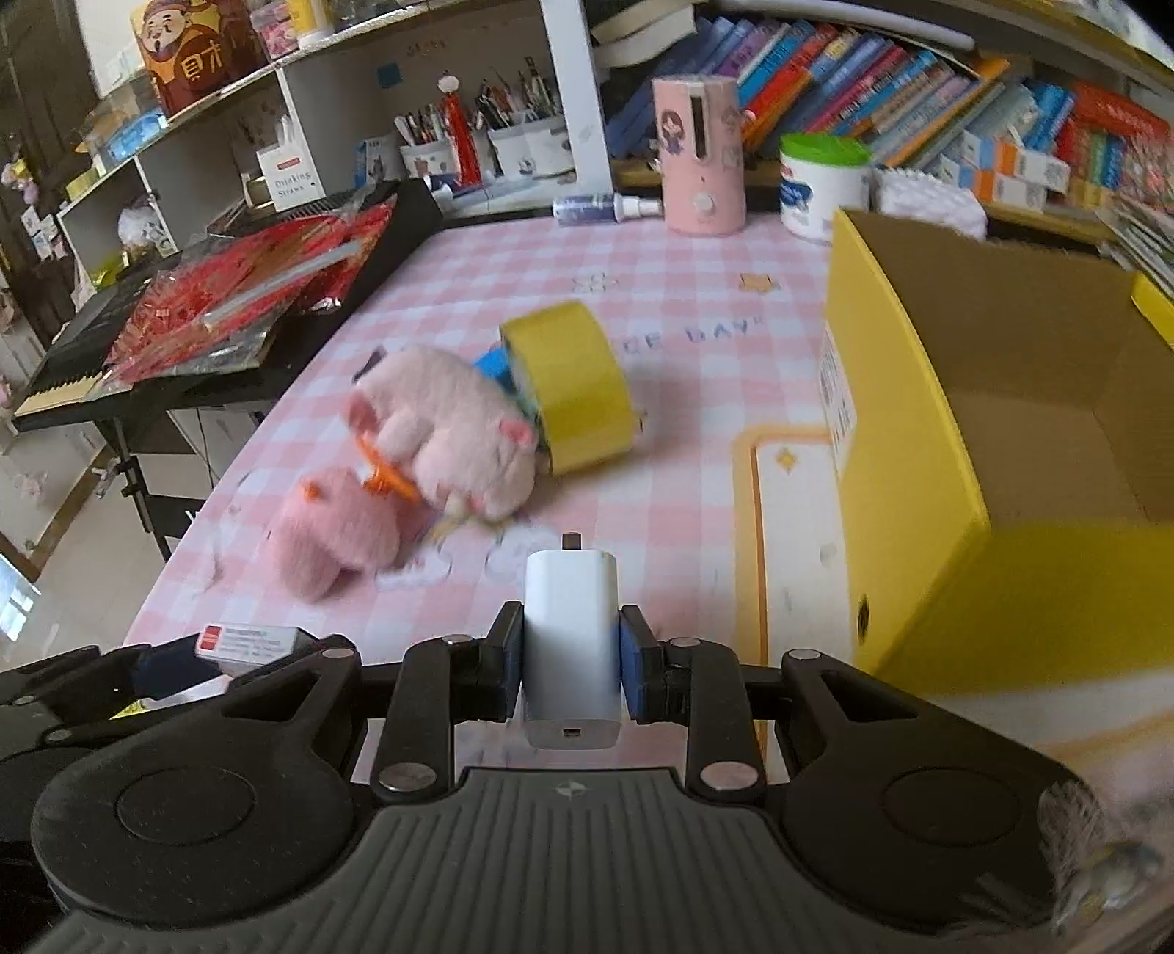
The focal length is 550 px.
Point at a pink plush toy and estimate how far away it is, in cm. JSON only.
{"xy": [430, 412], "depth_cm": 25.9}
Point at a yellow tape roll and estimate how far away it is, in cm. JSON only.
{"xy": [564, 365], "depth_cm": 25.0}
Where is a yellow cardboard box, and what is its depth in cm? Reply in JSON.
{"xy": [996, 385], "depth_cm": 27.9}
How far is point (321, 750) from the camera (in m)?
0.06
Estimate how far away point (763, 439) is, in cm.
29.7
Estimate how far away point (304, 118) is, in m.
0.59
